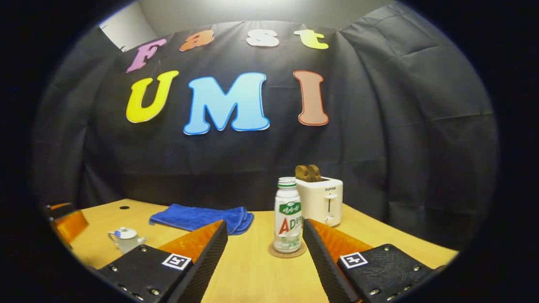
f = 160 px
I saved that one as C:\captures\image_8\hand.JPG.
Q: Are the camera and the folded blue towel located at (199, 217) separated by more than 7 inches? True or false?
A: true
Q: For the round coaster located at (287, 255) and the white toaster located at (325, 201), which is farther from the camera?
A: the white toaster
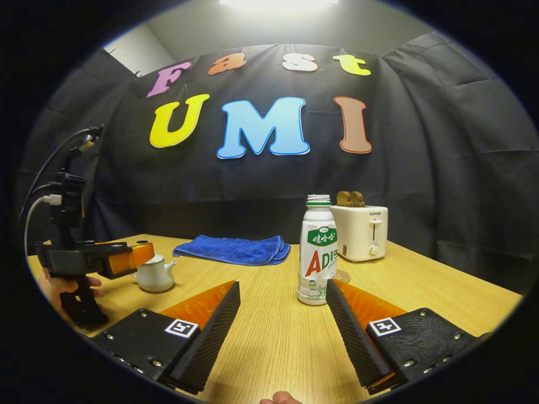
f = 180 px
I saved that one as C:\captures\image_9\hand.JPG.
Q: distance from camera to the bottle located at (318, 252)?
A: 9.5 inches
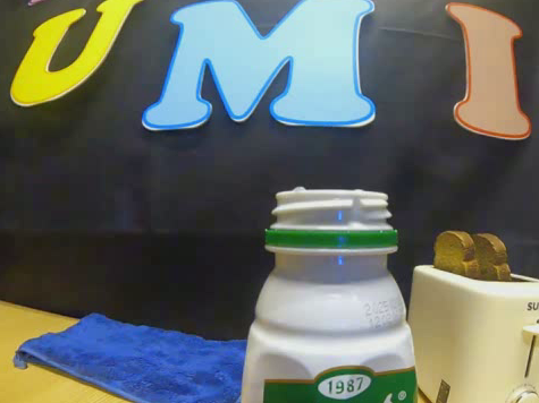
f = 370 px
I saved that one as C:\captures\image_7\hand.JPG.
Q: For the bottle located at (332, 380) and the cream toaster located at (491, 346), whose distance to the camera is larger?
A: the cream toaster
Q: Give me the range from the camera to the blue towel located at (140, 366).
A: 13.6 inches
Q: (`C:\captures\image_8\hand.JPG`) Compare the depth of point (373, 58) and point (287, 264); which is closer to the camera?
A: point (287, 264)
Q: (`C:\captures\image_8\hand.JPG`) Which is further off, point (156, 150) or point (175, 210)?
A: point (156, 150)
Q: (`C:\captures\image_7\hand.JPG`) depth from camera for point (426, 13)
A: 20.7 inches
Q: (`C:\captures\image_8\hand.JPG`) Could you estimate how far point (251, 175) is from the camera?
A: 23.6 inches
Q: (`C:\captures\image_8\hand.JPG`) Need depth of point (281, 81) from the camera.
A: 25.3 inches
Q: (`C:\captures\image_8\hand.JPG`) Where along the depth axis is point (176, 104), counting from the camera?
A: 22.5 inches
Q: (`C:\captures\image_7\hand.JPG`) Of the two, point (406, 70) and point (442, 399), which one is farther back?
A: point (406, 70)
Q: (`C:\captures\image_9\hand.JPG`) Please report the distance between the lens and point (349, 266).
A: 15.8 inches
